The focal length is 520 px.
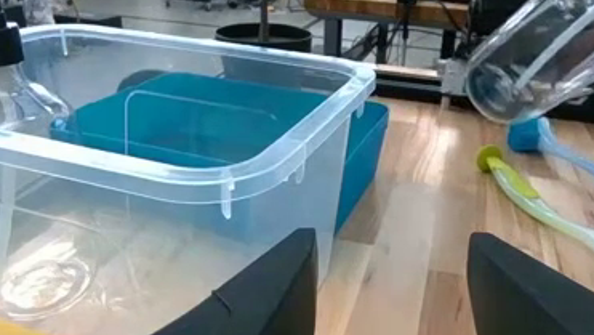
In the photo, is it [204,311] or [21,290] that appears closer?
[204,311]

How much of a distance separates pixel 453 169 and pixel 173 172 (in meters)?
0.36

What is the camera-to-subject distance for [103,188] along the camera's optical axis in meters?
0.24

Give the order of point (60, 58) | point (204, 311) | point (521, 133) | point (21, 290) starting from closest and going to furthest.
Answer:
point (204, 311) → point (21, 290) → point (60, 58) → point (521, 133)

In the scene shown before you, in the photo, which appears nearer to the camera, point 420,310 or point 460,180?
point 420,310

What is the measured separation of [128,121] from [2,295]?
0.16 meters

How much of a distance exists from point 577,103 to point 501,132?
0.18m

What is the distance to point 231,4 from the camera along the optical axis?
4.07 m

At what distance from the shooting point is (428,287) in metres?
0.34

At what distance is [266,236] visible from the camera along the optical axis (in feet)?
0.83

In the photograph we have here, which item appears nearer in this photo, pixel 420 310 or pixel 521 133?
pixel 420 310

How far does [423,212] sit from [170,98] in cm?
22.1

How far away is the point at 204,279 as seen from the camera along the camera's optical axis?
25.9 cm

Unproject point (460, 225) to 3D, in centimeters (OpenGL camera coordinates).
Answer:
(13.3, -4.7, -41.1)

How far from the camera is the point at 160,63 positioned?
407 millimetres

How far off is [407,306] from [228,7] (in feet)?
13.06

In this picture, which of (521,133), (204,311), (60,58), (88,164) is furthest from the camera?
(521,133)

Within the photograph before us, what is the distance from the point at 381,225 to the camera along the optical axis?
16.18 inches

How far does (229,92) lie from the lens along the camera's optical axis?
0.39 meters

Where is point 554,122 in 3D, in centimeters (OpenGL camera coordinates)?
(36.6, 6.4, -70.0)

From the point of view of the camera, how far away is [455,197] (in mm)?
451

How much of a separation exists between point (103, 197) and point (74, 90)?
21.7 centimetres

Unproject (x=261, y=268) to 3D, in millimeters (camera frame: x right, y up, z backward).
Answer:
(-5, -16, -85)
